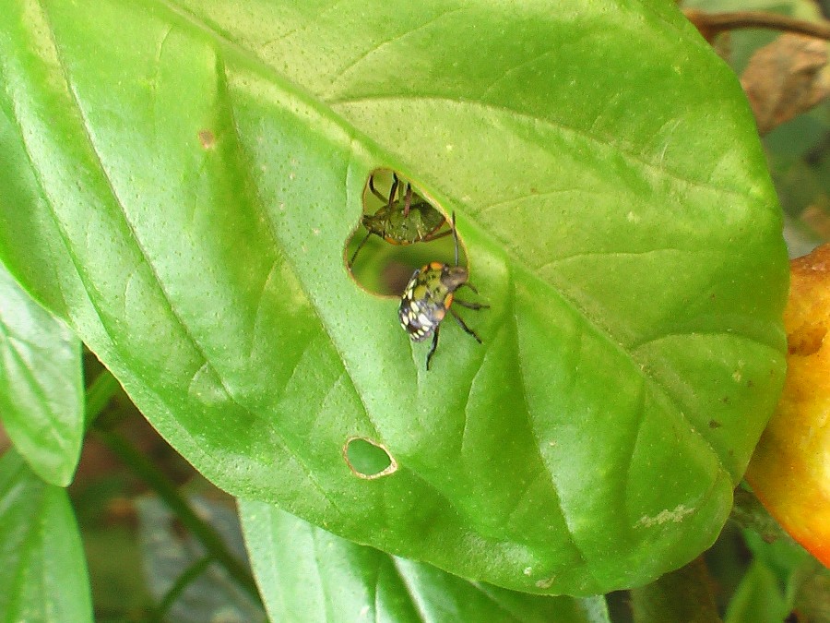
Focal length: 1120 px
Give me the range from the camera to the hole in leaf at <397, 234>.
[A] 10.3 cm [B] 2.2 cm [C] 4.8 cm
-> A
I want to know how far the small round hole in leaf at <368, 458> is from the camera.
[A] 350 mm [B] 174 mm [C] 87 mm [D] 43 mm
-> C
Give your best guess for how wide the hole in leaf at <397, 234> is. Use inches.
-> 0.4 in
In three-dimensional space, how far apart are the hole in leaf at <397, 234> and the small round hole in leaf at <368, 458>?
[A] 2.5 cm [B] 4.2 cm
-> A
